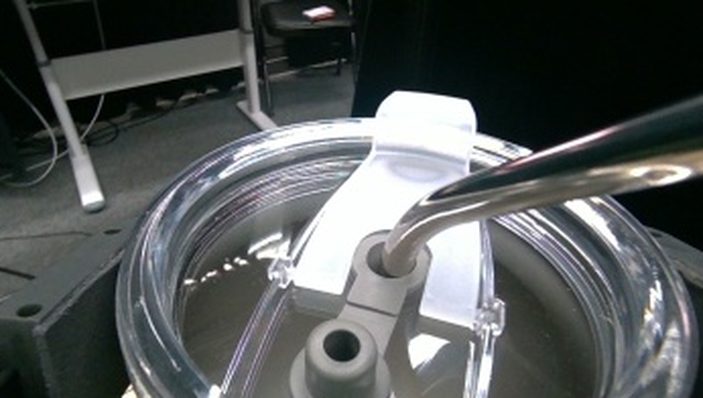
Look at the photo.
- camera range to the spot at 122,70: 5.4 feet
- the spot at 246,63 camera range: 6.2 feet
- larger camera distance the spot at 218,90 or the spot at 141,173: the spot at 218,90
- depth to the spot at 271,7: 6.7 feet
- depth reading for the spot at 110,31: 5.2 feet
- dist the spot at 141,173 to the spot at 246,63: 2.1 feet
